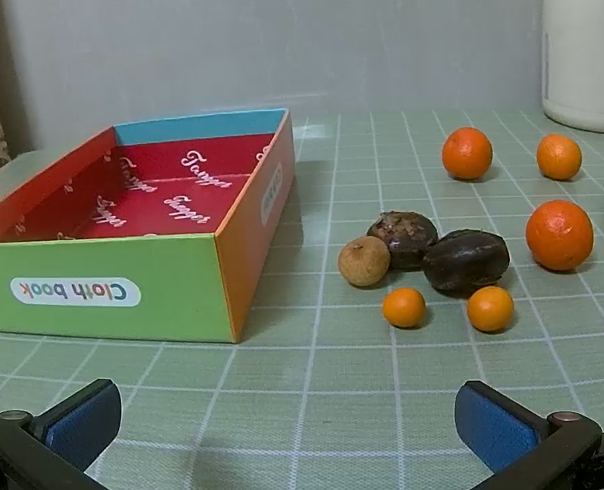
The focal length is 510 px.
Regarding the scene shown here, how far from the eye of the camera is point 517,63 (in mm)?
575

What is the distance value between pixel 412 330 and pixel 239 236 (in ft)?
0.305

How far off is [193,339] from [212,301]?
2.7 cm

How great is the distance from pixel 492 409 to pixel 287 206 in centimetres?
27.6

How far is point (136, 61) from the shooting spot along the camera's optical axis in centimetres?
64.1

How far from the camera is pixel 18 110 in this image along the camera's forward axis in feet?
2.270

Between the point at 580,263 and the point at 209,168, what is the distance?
0.307 meters

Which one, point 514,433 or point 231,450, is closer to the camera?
point 514,433

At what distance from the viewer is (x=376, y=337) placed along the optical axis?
0.754 feet

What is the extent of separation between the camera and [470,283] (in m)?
0.239

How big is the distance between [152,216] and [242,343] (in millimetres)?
177

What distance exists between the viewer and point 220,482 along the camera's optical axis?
0.161 m

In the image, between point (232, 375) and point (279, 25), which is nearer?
point (232, 375)

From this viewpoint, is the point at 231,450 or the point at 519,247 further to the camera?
the point at 519,247

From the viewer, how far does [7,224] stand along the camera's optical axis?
0.948 ft

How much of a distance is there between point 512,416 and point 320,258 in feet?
0.672

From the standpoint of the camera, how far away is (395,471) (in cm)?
15.9

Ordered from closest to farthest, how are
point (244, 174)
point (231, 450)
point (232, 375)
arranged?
1. point (231, 450)
2. point (232, 375)
3. point (244, 174)

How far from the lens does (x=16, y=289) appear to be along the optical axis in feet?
0.769

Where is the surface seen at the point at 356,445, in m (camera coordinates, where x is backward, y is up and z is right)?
(-0.171, -0.071, 0.020)

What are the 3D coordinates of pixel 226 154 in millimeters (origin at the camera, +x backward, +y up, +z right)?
(-431, 77, -64)

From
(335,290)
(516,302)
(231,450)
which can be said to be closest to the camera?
(231,450)

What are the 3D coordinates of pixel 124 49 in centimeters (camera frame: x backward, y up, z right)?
(-63.5, 27.0, -24.1)
